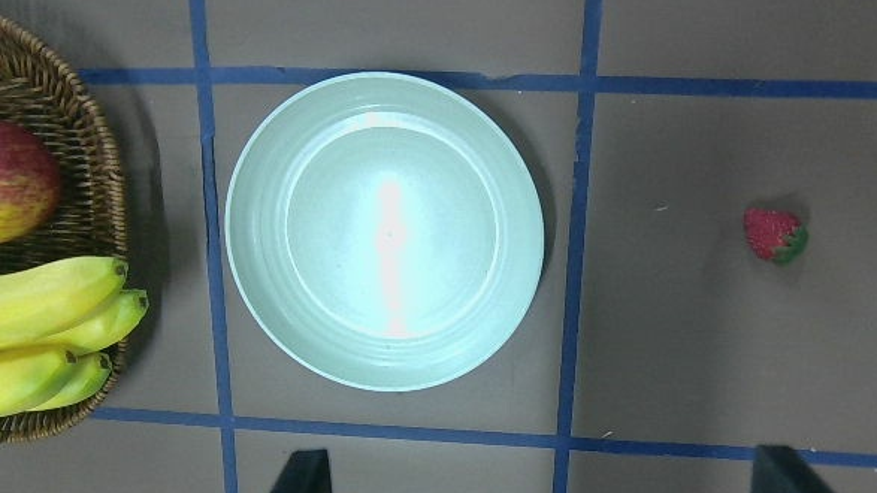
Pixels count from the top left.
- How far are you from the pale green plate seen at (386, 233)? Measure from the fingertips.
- ~30.5 cm
